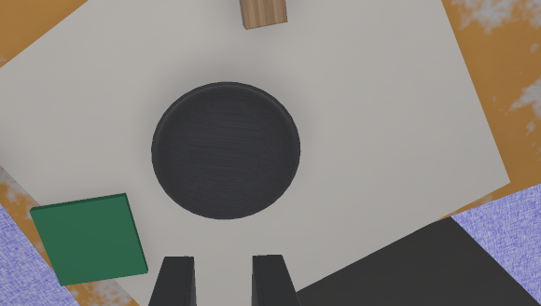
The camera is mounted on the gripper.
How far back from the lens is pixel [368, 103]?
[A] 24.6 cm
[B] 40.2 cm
B
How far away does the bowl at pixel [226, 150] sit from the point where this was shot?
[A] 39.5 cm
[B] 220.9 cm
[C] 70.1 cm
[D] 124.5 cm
A
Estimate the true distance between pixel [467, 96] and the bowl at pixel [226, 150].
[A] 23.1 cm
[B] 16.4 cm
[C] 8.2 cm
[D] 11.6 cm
A
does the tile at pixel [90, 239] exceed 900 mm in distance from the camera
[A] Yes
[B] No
B
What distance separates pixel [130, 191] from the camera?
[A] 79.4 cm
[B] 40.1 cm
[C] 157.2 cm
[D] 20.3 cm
B
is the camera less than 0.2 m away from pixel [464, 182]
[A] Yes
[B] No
B
